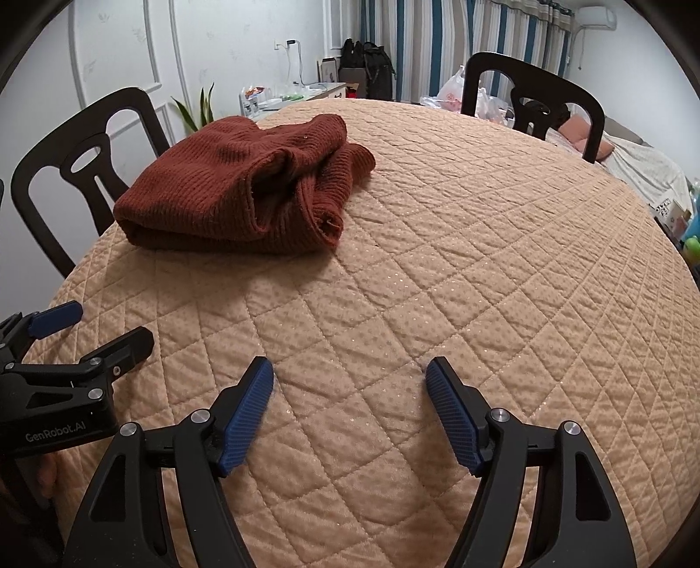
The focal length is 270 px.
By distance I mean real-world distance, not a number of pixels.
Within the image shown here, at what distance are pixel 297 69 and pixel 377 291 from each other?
8.982ft

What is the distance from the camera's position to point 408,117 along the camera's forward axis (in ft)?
1.198

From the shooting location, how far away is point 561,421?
0.094 meters

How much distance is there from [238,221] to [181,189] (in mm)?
62

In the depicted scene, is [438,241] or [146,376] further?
[438,241]

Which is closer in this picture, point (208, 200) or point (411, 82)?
point (208, 200)

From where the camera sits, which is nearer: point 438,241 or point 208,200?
point 208,200

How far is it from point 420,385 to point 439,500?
5.5 centimetres

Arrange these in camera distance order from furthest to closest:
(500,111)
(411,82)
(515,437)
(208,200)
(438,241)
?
(411,82)
(500,111)
(438,241)
(208,200)
(515,437)

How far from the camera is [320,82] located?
2.338 m

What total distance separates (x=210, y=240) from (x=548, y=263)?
248 millimetres

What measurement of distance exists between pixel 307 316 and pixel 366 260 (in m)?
0.051

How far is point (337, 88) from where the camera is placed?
7.064 feet

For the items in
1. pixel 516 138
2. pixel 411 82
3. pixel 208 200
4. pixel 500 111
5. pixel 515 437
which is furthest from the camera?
pixel 411 82

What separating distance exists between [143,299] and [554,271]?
300 millimetres

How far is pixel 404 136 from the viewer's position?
302 mm

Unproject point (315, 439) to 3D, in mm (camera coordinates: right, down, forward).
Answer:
(-14, 62, 102)

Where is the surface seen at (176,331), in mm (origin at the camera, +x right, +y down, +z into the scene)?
(-101, 22, 134)

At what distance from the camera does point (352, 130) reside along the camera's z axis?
0.313m

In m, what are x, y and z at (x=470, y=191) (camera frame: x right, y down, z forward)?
(0.113, -0.094, 0.219)

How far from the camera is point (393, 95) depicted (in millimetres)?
3134

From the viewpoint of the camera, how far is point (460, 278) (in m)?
0.154

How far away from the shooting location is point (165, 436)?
0.064 metres
